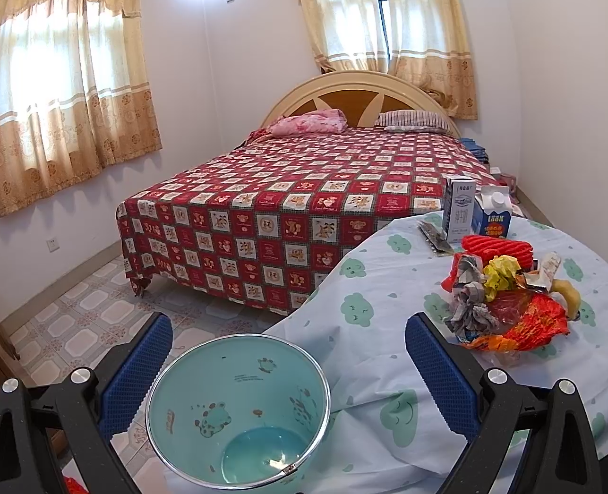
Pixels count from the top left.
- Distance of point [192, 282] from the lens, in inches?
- Depth: 50.0 inches.
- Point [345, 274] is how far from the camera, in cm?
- Somewhere near 48.7 centimetres.
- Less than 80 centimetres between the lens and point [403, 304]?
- yes
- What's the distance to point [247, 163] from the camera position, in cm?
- Looks like 155.5 centimetres.
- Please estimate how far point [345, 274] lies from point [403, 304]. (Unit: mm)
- Looks like 119 millimetres.
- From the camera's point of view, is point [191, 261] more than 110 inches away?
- no
